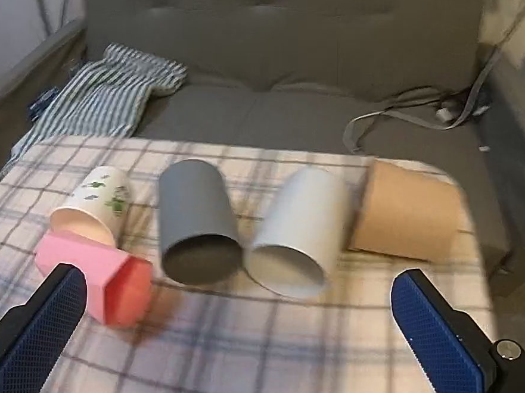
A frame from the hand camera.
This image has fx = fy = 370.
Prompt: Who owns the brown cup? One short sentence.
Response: The photo can't show who owns it.

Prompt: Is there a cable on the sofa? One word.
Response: Yes

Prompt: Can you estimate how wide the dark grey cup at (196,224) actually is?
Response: 6.6 cm.

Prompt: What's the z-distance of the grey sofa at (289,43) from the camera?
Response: 90.5 cm.

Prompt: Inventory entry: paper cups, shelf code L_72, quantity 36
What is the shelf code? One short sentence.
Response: The shelf code is L_72.

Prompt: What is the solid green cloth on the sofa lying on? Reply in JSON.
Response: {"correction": "the cloth is striped, not solid green", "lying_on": "sofa seat"}

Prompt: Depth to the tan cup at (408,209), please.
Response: 27.5 cm.

